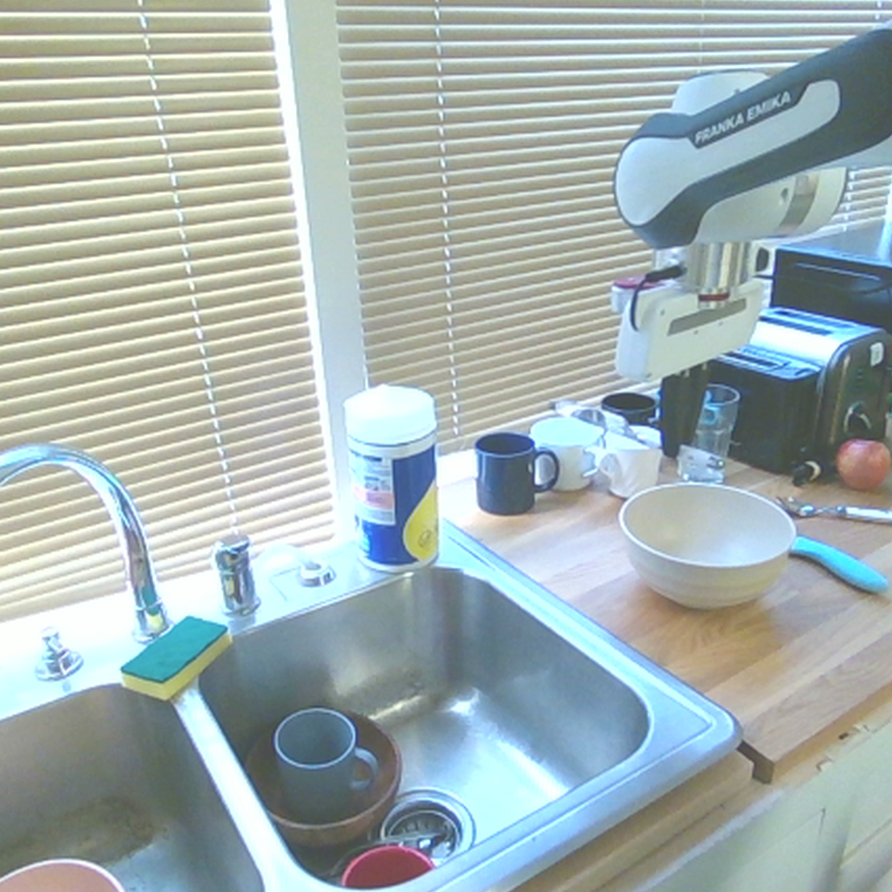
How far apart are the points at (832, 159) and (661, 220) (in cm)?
13.5
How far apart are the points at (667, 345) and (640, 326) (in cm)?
4.3
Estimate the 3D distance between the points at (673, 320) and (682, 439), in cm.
13.5
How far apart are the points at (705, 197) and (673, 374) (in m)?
0.24
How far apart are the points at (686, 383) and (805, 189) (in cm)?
22.4
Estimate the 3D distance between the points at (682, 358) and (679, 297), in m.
0.06
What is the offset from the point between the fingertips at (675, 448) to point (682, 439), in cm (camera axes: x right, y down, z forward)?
0.1, -0.8, -1.8
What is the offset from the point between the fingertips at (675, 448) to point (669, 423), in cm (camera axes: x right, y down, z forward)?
-1.3, -2.5, -2.1
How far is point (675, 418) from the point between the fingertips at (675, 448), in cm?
4.2
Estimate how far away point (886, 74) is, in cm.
43.8
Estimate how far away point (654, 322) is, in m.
0.72
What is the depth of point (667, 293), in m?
0.72
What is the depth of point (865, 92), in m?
0.45
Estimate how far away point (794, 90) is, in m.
0.48
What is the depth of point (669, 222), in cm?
60.0
